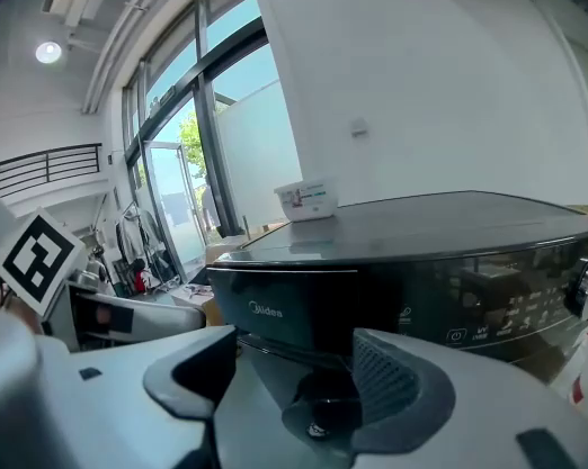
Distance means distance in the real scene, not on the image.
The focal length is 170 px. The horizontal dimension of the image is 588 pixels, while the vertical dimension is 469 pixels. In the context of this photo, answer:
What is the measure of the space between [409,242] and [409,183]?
2.824ft

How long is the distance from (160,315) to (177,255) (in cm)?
297.4

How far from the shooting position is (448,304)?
0.097 meters

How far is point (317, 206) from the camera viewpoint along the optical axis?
1.275 ft

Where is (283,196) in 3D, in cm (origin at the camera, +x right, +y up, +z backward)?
(-2.7, 9.7, -42.4)

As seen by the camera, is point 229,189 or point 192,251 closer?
point 229,189

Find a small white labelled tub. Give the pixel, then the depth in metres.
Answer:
[306,200], 0.396 metres

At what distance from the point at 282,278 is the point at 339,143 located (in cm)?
93.4

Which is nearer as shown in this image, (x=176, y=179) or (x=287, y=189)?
(x=287, y=189)

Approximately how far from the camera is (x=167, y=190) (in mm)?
2396

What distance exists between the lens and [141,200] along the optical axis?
2.504 metres

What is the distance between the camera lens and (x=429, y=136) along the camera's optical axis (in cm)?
66.7

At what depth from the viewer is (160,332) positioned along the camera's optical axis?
0.296ft

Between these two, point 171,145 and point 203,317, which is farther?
point 171,145

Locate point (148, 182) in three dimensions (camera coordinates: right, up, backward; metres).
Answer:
(-2.280, 0.851, -2.146)

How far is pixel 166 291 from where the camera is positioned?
220.2cm

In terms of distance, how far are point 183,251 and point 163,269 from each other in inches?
17.33

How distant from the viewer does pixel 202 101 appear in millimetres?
1404
